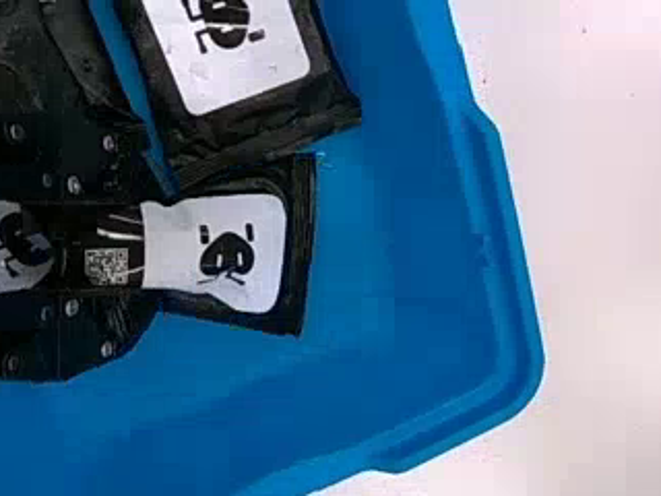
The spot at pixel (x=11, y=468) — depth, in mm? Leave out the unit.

175

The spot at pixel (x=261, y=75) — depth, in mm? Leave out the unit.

189

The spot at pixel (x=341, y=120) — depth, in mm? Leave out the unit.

211

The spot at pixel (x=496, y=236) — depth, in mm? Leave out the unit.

176

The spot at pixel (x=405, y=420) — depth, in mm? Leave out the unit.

186

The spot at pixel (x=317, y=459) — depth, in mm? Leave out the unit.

178

